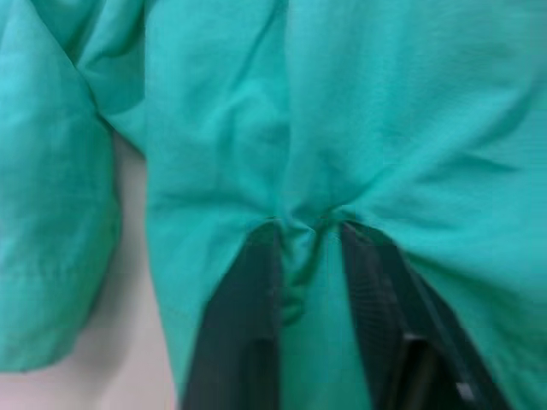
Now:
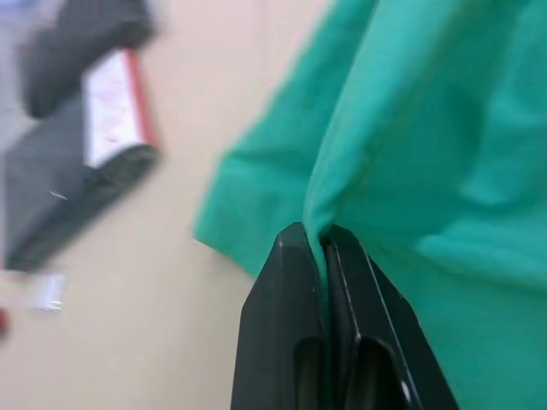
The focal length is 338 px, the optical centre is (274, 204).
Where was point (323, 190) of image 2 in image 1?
moved
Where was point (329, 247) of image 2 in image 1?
on the gripper
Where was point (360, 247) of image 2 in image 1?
on the gripper
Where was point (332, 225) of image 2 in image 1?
on the gripper
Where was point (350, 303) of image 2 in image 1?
on the gripper
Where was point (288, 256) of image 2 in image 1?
on the gripper
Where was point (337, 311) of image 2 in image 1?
on the gripper
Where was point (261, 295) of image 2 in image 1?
on the gripper
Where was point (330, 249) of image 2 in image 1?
on the gripper
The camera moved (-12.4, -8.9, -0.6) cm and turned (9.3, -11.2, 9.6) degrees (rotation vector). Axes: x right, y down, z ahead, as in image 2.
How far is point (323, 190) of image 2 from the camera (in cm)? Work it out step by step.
Same point in image 1: it moved, so can't triangulate
Estimated depth ≈ 7.8 cm
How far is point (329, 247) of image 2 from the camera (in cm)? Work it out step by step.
Same point in image 1: it moves with the camera, so can't triangulate
Estimated depth ≈ 7.4 cm
